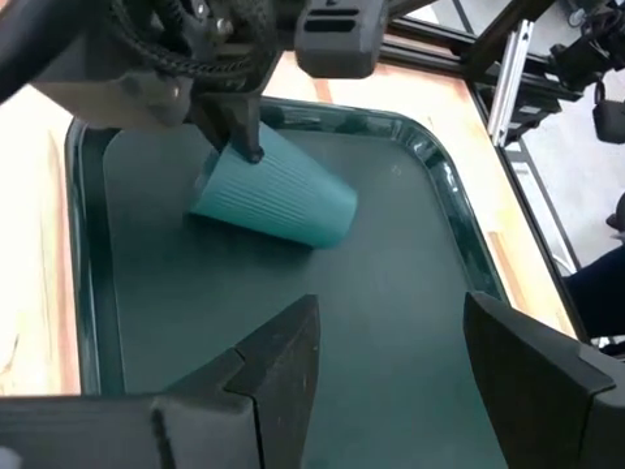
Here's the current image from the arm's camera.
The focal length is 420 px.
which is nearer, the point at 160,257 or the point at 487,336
The point at 487,336.
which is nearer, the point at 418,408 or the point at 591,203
The point at 418,408.
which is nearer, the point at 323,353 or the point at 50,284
The point at 50,284.
